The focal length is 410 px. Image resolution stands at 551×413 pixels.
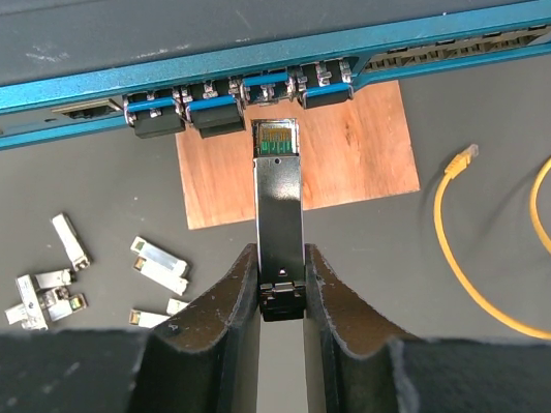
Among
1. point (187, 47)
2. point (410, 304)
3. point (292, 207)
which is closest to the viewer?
point (187, 47)

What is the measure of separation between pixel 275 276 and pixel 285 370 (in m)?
0.291

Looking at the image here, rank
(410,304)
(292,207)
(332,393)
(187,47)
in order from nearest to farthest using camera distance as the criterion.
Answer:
(332,393), (187,47), (292,207), (410,304)

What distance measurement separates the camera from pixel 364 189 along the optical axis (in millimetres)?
380

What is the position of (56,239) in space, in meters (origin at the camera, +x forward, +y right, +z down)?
(0.392, -0.207, 0.031)

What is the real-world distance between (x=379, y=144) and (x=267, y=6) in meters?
0.309

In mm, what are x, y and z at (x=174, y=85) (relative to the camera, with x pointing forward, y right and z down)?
(97, -24, -29)

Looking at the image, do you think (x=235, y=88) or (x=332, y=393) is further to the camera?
(x=235, y=88)

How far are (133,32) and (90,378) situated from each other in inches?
3.16

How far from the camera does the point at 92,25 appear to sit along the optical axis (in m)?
0.091

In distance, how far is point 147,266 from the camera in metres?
0.384

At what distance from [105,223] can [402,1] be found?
360 millimetres

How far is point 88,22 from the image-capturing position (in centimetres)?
9.1

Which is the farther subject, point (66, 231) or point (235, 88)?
point (66, 231)

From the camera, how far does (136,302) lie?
15.22 inches

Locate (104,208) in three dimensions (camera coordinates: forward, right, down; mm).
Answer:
(393, -162, 2)

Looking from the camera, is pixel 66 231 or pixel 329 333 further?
pixel 66 231

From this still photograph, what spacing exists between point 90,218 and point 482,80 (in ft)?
1.339

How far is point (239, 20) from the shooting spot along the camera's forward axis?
0.092 metres

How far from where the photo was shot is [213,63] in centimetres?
9.2

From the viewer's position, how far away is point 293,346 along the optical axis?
381mm

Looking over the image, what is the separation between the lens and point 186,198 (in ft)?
1.260

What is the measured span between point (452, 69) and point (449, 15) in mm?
45
